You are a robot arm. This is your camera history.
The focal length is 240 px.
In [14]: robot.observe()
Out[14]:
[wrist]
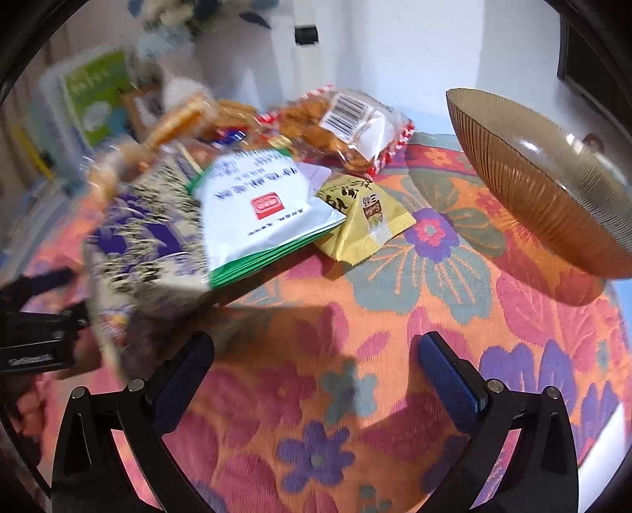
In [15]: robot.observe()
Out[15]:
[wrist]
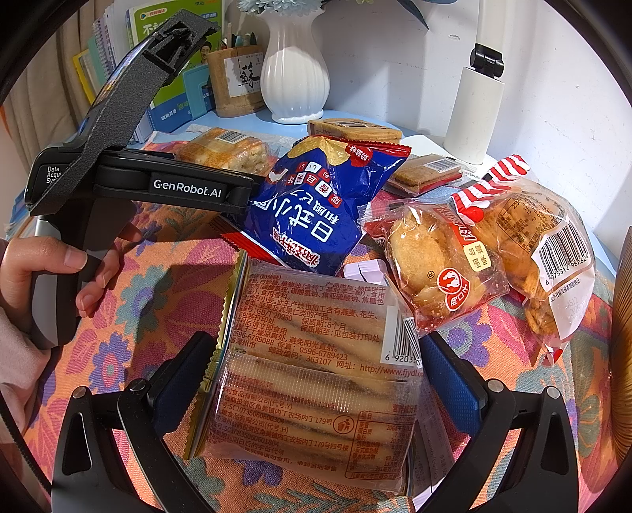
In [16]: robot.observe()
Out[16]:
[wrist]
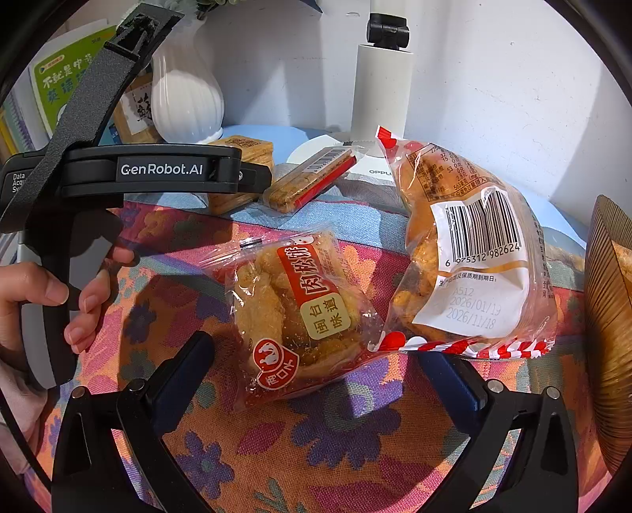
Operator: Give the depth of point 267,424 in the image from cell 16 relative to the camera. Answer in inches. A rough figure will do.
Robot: 3 inches
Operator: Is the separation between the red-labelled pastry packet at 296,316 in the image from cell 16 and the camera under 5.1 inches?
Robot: yes
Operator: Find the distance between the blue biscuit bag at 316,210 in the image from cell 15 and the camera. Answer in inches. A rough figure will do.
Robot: 5 inches
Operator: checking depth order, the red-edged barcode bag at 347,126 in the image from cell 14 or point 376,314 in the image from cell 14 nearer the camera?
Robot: point 376,314 in the image from cell 14
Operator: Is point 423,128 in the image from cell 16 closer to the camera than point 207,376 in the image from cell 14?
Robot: no
